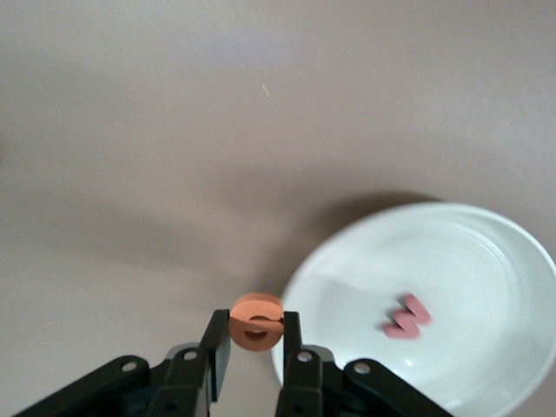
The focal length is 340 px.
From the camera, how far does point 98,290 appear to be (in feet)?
0.799

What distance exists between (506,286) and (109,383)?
0.819 feet

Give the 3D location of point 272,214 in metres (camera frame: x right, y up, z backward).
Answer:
(-0.005, -0.003, -0.226)

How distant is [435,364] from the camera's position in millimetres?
260

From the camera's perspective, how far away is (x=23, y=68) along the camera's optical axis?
19.7 cm

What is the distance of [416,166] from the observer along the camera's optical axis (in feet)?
0.710

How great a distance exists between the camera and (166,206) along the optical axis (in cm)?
22.4

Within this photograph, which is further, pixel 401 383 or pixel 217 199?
pixel 217 199

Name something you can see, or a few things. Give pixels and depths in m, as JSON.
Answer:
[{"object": "beige plate", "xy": [469, 260], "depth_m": 0.230}]

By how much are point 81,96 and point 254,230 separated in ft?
0.442

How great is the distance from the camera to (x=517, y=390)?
0.244 metres

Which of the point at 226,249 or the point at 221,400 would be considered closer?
the point at 226,249

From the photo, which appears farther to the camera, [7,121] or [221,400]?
[221,400]

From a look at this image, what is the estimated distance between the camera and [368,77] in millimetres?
200

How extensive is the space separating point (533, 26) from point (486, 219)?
0.114m

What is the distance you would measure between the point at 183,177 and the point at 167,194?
16mm

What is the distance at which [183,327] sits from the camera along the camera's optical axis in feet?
0.833

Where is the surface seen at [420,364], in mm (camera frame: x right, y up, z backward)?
(109, -120, -259)
